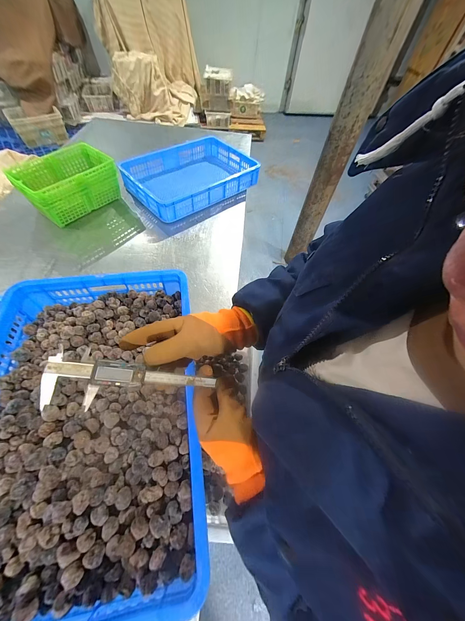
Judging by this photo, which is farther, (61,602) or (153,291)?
(153,291)

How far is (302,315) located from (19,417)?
1.777 ft

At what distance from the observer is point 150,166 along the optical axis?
1.12 meters

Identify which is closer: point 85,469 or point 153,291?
point 85,469

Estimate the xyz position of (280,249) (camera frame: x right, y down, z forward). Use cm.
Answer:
(43.0, -54.4, 203.4)

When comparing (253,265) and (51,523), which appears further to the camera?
(253,265)

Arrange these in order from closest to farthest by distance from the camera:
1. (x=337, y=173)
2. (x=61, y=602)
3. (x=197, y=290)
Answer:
(x=61, y=602) → (x=197, y=290) → (x=337, y=173)

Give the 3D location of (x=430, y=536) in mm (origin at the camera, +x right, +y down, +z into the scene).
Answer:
(83, 94, 95)

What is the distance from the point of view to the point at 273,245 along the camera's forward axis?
6.621ft

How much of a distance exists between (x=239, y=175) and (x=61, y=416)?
44.00 inches

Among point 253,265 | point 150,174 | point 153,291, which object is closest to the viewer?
point 153,291

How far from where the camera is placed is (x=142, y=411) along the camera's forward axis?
0.45 meters

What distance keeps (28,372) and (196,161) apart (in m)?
1.25

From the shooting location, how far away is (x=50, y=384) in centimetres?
25.3

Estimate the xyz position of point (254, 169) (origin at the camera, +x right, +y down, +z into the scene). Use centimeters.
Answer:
(10.7, -67.9, 108.8)

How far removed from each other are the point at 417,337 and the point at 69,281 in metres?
0.66

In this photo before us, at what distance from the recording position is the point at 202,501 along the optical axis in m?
0.34

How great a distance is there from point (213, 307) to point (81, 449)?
19.46 inches

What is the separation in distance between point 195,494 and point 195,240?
2.720 ft

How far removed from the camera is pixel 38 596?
31.8cm

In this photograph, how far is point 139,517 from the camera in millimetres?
353

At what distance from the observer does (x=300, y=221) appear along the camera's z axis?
1653mm

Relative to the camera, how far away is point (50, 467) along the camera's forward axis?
380mm
